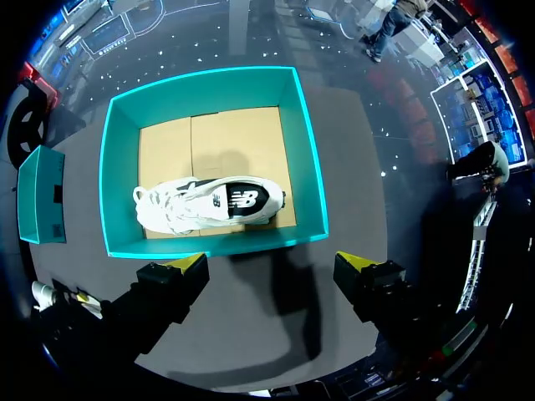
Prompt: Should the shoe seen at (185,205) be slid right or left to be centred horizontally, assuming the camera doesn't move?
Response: right

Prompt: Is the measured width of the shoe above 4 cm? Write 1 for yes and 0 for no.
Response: 1

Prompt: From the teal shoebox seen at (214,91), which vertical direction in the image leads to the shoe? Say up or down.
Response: down

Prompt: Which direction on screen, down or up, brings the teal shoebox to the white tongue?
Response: down

